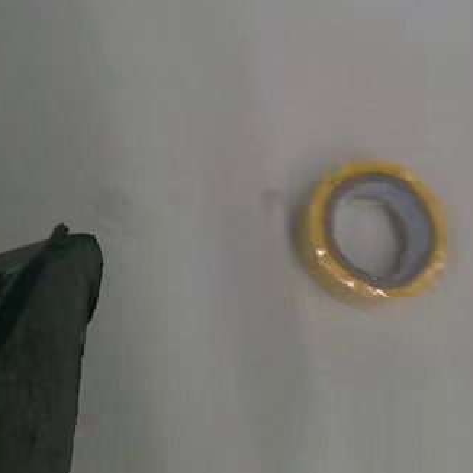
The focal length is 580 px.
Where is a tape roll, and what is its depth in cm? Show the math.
Location: (417, 214)
Edges: (372, 161), (372, 301)
Span in pixels = 301 − 161 = 140 px
Actual span ≈ 4.8 cm
Depth = focal length × actual span / span in pixels = 580 × 4.8 / 140 = 19.9 cm
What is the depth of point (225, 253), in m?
0.20
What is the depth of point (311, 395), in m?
0.18
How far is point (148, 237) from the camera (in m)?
0.20
